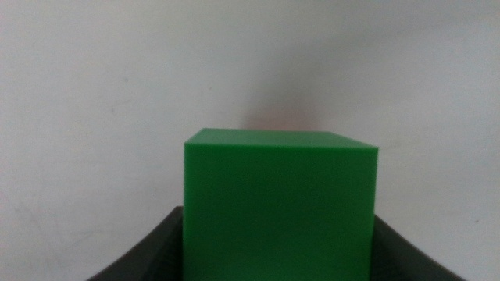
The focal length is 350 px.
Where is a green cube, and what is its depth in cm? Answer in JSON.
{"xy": [279, 204], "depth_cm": 10.1}
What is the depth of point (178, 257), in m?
0.099
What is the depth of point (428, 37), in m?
0.200
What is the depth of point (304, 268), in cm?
10.2
